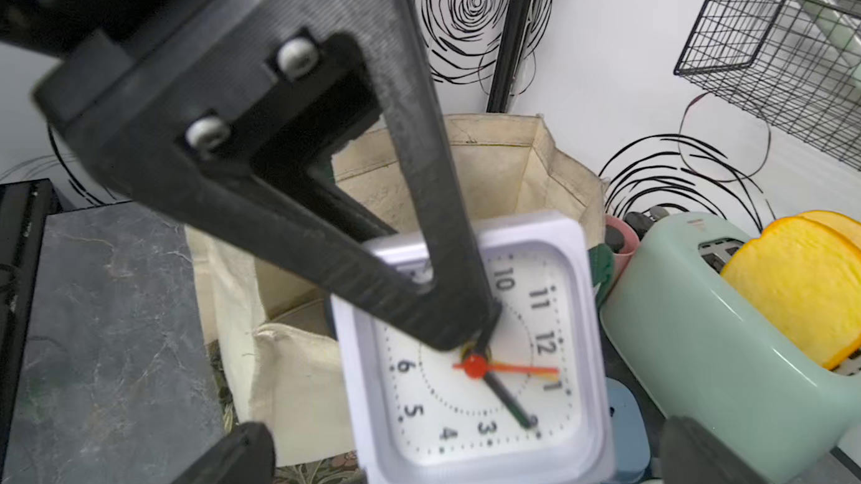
Which way must you shift to be aligned with the toaster seen at 741,347: left or right? Reply in plain English. Answer: Relative to the gripper, the toaster seen at 741,347 is on the right.
How far ahead along the tool axis is the toaster seen at 741,347 from the TCP, in cm? Reply in plain English. Answer: Measured along the approach axis, the fingertips are short of the toaster seen at 741,347 by 21.5 centimetres.
